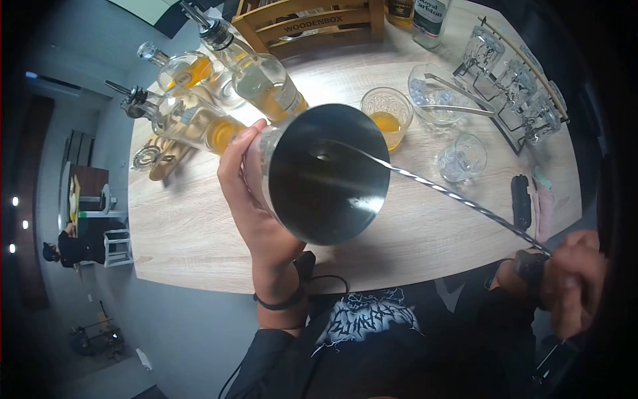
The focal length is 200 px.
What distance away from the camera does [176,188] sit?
48.9 centimetres

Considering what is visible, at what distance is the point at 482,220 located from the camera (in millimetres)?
277

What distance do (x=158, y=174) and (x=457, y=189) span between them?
72.5 centimetres

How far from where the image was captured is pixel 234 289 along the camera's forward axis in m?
0.433

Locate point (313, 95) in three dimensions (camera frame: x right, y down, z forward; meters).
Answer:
(0.027, -0.231, 0.382)

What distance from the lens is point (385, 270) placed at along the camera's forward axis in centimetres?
33.5

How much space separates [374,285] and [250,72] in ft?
1.455

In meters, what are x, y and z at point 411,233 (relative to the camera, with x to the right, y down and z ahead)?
(0.197, 0.049, 0.322)

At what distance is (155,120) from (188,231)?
1.005 ft

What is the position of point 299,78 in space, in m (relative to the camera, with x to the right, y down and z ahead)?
(-0.002, -0.281, 0.386)

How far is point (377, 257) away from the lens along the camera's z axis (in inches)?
13.41

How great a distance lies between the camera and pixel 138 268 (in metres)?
0.547

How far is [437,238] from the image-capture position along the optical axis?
30.7 cm

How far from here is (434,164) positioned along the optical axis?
312 mm

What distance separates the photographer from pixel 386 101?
0.931 feet
